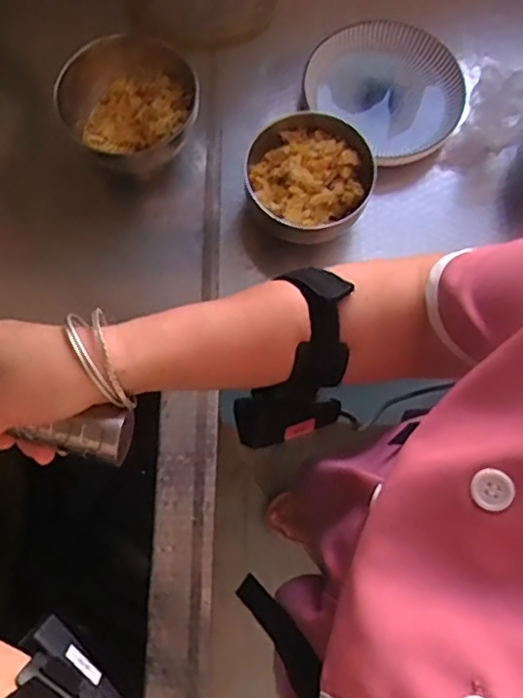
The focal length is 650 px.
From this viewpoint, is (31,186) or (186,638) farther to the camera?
(31,186)

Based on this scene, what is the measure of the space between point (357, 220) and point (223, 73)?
12.66 inches

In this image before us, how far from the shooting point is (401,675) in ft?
0.905

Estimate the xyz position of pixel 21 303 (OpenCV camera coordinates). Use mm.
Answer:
(-368, -70, 981)

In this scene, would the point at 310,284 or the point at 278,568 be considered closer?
the point at 310,284

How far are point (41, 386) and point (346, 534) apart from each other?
0.291 m

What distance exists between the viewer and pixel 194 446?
64.2 centimetres

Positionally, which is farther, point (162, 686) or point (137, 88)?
point (137, 88)

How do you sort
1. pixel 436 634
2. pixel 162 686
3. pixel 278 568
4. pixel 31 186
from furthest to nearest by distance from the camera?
pixel 278 568 > pixel 31 186 > pixel 162 686 > pixel 436 634

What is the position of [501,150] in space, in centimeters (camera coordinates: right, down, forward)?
(25.2, -20.9, 69.0)

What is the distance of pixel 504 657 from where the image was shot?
26.4 centimetres

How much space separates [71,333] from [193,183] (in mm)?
428

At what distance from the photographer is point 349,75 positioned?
1.044 meters

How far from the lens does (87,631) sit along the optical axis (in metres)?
0.709

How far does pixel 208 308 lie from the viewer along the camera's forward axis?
37.9 centimetres

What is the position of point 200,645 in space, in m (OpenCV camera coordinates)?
(-0.056, 0.275, 0.606)

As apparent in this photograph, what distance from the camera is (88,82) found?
2.271 ft

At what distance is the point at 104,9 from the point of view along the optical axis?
0.762m

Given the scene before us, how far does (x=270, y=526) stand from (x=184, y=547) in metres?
0.744

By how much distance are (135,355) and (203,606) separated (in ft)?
1.150

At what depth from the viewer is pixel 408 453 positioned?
335mm

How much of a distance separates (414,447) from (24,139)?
74.6 centimetres

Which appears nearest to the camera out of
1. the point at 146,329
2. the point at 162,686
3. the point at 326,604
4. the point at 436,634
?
the point at 436,634
